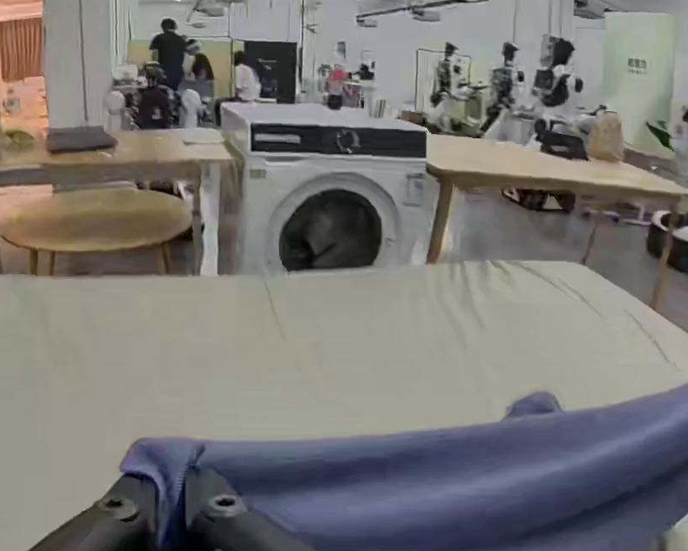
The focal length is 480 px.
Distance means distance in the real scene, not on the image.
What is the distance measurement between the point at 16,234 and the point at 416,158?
4.494ft

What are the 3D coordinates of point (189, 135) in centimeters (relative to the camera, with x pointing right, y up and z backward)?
(-54.7, 52.1, -166.1)

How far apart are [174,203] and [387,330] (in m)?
1.287

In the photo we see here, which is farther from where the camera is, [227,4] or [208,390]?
[227,4]

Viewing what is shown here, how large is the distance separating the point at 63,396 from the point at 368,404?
0.417m

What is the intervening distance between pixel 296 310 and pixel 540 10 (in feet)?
22.476

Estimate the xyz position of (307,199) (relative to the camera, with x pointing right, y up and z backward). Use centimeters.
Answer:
(-10.5, 23.0, -147.1)

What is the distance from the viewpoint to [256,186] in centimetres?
137.0

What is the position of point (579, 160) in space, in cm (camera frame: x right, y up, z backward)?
(121.2, 53.3, -227.6)

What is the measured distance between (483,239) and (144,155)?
8.835 feet

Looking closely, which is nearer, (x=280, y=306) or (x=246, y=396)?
(x=246, y=396)

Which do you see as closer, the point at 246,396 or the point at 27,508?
the point at 27,508

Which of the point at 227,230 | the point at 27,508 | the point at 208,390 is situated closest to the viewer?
the point at 27,508

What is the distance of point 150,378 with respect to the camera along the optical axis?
631mm

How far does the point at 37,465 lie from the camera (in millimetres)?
430

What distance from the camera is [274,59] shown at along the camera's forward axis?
7.325 m

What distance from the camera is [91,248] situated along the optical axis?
1.362m

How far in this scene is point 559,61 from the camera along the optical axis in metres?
4.094

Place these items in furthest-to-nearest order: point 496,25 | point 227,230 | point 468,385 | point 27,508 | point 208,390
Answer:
point 496,25, point 227,230, point 468,385, point 208,390, point 27,508

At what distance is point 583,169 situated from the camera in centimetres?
202.2

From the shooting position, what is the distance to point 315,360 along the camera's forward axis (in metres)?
0.750

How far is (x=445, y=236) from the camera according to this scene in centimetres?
171.8

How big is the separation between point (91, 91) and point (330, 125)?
5.179 meters
